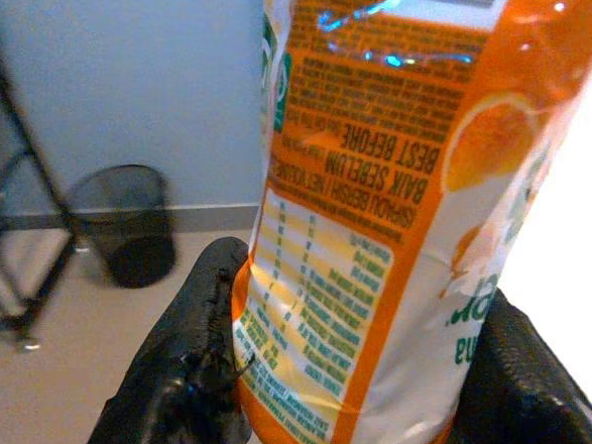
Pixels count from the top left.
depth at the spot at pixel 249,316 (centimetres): 6.4
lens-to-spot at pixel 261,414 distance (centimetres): 6.2
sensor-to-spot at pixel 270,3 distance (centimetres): 6.3
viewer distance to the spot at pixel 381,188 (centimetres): 5.6
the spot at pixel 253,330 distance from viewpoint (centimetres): 6.3
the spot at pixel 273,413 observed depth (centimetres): 6.1
